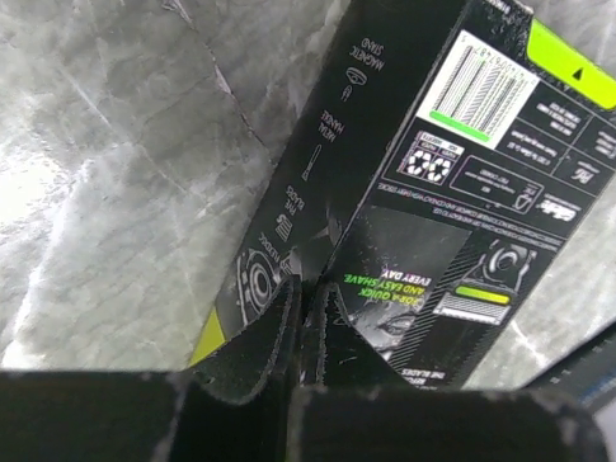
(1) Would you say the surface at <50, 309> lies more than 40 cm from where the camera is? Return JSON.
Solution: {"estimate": false}
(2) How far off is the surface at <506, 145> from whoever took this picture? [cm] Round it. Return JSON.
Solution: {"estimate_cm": 14}
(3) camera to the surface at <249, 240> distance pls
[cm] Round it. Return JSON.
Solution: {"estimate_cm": 18}
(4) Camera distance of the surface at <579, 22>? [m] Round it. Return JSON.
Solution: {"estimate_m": 0.19}
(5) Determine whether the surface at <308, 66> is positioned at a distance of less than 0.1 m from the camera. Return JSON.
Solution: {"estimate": false}
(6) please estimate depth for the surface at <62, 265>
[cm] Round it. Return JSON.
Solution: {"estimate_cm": 16}
